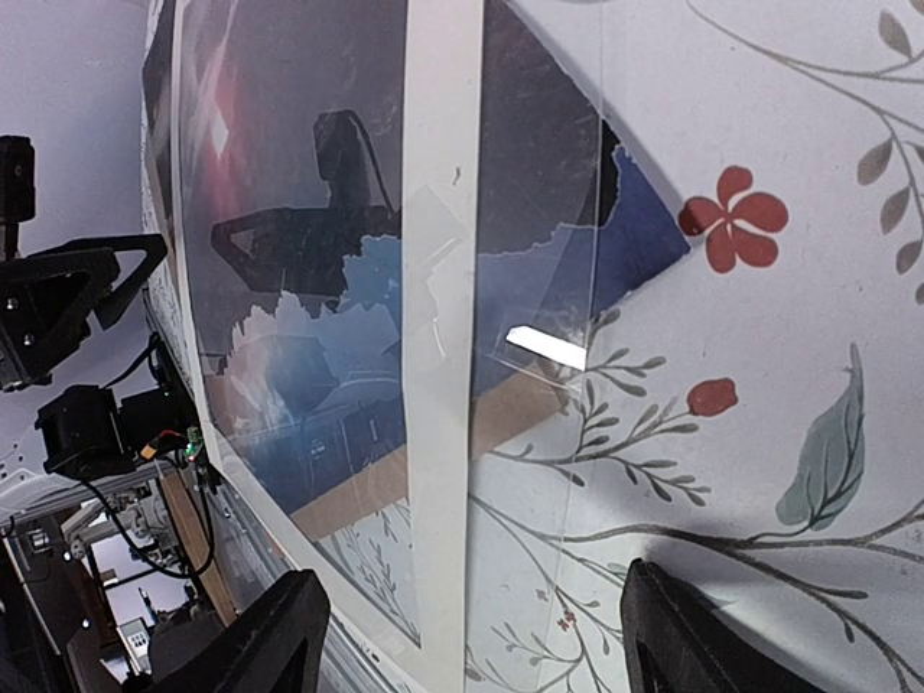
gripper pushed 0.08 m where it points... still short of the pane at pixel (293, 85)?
Yes

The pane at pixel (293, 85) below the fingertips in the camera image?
No

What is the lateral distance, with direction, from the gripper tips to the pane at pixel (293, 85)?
Left 0.060 m

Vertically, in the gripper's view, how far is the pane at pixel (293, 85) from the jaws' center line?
Up 0.105 m

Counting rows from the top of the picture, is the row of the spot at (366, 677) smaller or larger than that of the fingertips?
Larger

